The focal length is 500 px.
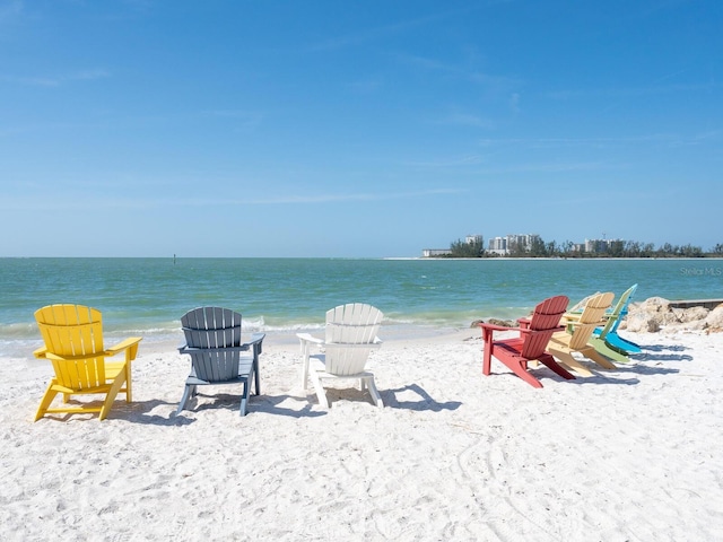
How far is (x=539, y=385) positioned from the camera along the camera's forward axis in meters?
5.70

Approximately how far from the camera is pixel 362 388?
5605 mm

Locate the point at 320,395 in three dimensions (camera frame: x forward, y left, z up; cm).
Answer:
(502, 41, -126)

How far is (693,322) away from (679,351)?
3265 mm

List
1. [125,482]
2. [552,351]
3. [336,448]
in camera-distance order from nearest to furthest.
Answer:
1. [125,482]
2. [336,448]
3. [552,351]

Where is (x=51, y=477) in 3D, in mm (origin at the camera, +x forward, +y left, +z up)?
(3328, 2068, -1375)

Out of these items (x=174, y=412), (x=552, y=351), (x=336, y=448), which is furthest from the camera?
(x=552, y=351)

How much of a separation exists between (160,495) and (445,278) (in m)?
44.3

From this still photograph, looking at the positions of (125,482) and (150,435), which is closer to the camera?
(125,482)

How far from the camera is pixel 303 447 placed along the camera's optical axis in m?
3.92

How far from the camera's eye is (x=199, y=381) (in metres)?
4.82

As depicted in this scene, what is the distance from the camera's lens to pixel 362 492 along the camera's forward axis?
3.16 metres

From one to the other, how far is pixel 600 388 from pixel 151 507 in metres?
4.85

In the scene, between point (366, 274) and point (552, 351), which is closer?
point (552, 351)

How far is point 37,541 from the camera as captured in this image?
2.58 m

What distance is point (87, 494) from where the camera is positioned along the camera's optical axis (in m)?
3.10

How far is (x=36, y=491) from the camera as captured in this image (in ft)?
10.2

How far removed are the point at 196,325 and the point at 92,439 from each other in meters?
1.25

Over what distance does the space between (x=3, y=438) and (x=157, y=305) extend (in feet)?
60.0

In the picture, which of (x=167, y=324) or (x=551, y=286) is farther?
(x=551, y=286)

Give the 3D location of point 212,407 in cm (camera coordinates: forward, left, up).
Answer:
(503, 150, -137)

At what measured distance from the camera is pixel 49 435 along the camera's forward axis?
4.14 m

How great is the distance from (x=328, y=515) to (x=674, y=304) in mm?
13375
